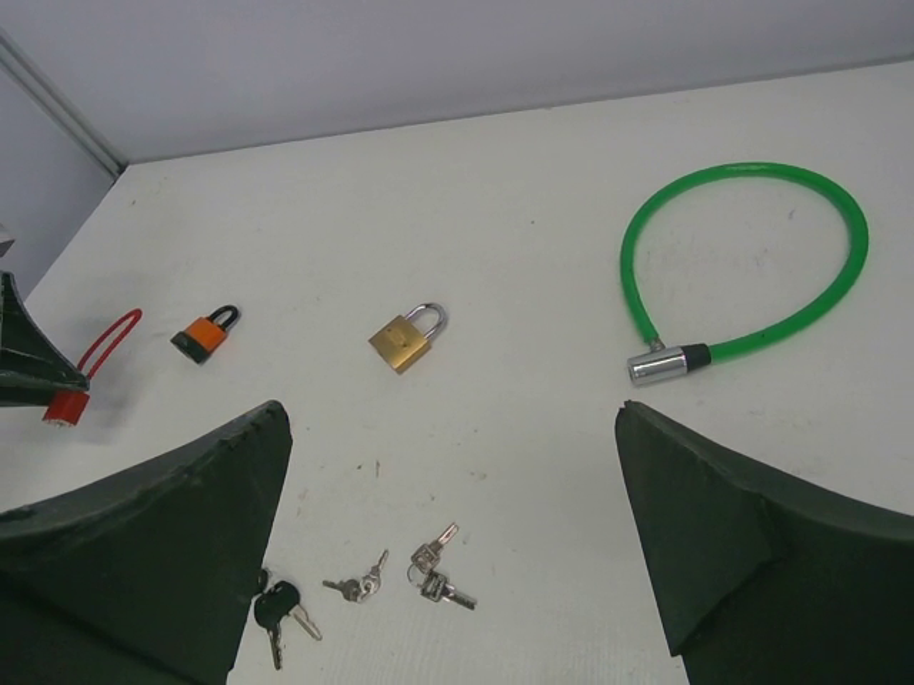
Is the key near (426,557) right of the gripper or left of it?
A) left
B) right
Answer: A)
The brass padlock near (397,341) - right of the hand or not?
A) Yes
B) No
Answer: B)
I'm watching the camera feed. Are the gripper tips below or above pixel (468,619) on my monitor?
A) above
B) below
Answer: A)
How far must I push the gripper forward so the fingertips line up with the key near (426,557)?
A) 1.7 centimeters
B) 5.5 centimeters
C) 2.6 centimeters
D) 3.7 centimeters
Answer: B)
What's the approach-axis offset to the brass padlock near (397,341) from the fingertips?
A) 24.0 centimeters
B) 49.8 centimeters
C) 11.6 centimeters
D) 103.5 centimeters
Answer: A)
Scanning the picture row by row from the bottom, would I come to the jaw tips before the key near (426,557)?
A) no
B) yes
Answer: A)
